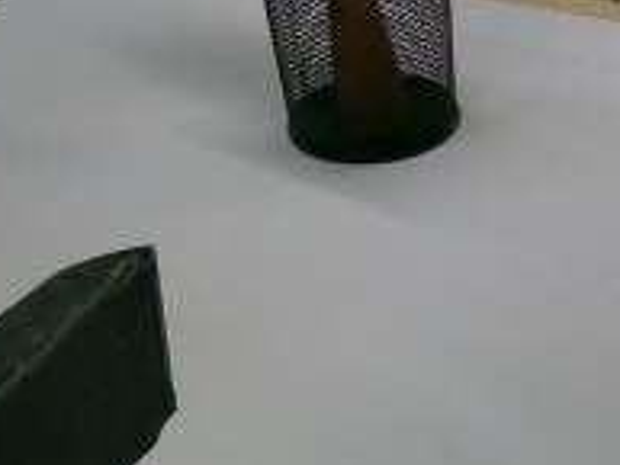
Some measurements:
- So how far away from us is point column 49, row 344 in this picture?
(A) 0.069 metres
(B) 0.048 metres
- A
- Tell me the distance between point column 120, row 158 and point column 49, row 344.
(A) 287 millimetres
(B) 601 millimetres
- A
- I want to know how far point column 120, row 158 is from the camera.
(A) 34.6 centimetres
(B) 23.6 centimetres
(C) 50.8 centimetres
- A
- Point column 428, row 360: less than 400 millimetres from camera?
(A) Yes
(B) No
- A
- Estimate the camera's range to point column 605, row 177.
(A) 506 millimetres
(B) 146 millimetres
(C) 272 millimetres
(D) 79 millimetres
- C
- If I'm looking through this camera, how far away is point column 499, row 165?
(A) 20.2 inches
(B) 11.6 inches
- B
